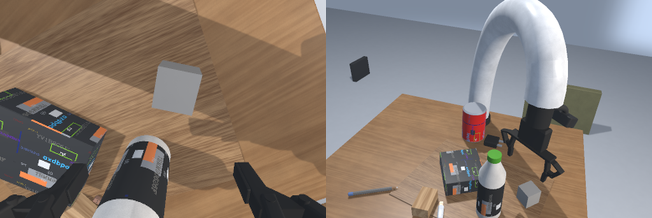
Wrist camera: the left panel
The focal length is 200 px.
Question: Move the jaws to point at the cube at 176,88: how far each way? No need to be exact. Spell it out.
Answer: right one centimetre and up three centimetres

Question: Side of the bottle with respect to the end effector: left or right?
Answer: left

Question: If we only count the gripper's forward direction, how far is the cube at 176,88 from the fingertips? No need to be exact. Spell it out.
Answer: eight centimetres

